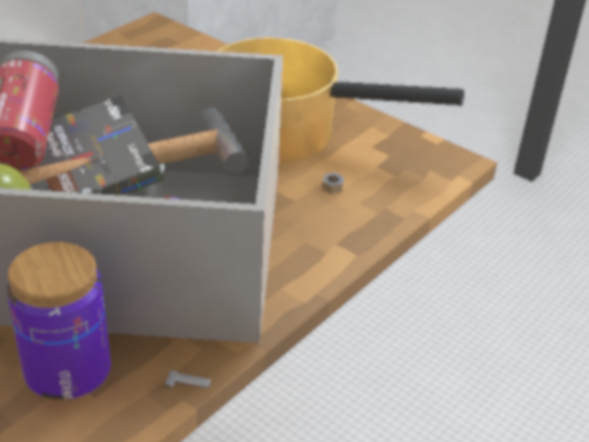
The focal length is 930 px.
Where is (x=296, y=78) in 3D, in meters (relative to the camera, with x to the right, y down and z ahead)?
(0.002, -0.201, 1.305)

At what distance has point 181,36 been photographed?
147.7 cm

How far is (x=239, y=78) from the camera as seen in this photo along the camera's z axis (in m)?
1.091

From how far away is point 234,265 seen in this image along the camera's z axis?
88.4 cm

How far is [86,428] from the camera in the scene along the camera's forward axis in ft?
2.783

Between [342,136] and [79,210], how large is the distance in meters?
0.502

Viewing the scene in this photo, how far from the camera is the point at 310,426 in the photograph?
176.6cm

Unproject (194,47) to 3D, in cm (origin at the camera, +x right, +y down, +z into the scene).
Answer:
(-15.6, -27.1, 144.9)

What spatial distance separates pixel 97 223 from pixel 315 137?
1.389 ft

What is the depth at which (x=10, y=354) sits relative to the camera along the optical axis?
917 mm

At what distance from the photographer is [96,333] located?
2.770ft

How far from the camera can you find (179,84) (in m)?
1.099

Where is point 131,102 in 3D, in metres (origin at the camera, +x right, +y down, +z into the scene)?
(-0.197, -0.143, 1.117)

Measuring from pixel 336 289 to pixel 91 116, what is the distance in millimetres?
339

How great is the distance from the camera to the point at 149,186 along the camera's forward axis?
40.33 inches
